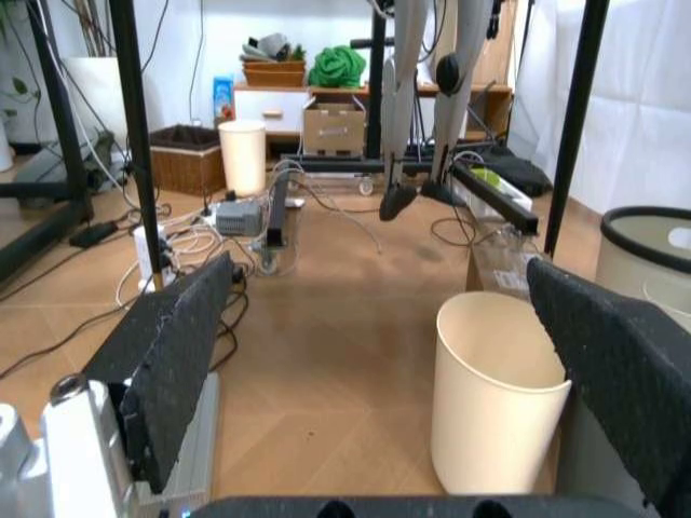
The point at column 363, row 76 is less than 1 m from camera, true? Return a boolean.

false

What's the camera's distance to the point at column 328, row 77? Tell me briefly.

Somewhere near 2.13 m.

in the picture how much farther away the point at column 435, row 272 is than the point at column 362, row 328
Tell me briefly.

Looks like 0.27 m.

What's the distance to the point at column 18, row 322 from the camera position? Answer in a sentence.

It's about 1.00 m away.

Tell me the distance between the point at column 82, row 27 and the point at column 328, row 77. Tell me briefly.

Roughly 1.44 m.

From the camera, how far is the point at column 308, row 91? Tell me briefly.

About 2.14 m.

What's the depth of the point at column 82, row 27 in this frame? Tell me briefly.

Depth: 2.01 m.

